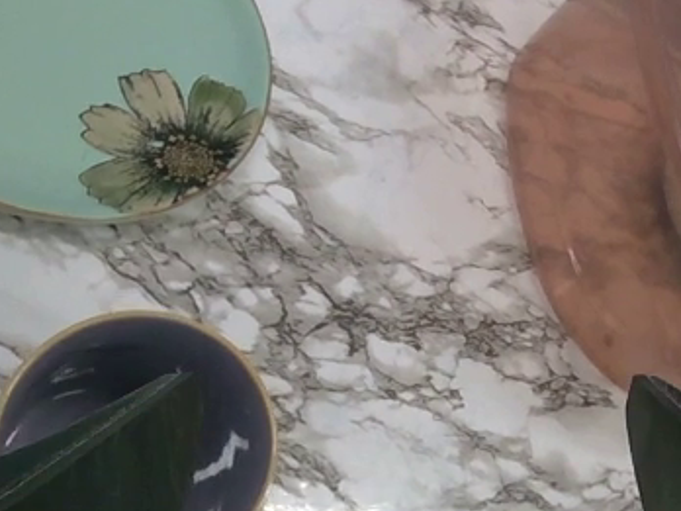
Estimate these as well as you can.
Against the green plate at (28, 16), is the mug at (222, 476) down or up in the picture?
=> down
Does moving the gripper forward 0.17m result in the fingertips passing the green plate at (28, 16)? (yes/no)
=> no
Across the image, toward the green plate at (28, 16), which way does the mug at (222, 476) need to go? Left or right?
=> left
